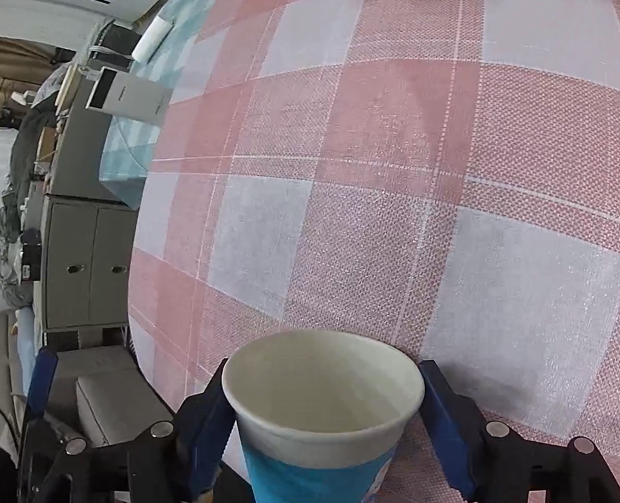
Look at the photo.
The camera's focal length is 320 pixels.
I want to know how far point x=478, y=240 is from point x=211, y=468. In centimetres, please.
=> 11.9 cm
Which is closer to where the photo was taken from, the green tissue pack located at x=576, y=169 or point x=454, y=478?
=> not in frame
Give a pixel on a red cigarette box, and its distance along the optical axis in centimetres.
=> not visible
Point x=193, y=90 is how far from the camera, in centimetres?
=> 26.4 cm
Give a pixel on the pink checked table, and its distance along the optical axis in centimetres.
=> x=418, y=138, 12.8 cm
